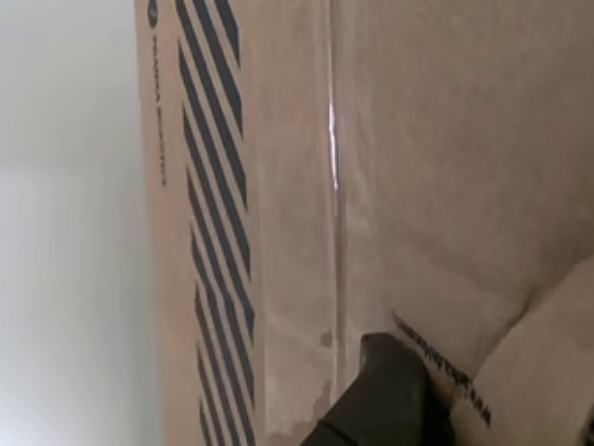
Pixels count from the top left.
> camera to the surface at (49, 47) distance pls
Roughly 21.0cm.
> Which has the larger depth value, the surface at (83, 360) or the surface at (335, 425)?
The surface at (83, 360).
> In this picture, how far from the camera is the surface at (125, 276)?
Roughly 22.8cm.
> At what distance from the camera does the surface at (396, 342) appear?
Roughly 10.0cm.
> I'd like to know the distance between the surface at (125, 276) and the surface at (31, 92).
Roughly 6.0cm.
